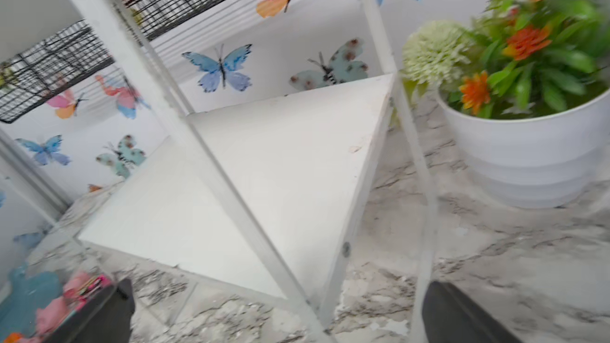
gripper tip distance to the potted plant at column 537, row 138 ... 245 millimetres
